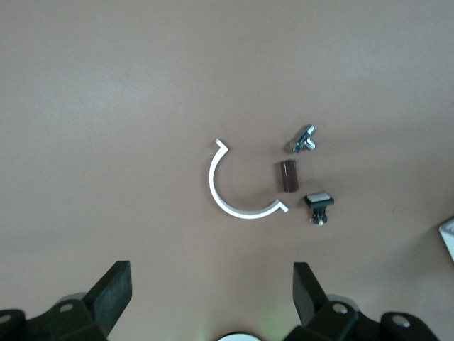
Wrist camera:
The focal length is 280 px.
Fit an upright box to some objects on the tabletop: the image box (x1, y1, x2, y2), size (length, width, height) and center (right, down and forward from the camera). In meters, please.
- dark brown cylinder: [280, 160, 299, 193]; [0.061, 0.029, 0.024]; [0.123, 0.009, 0.549] m

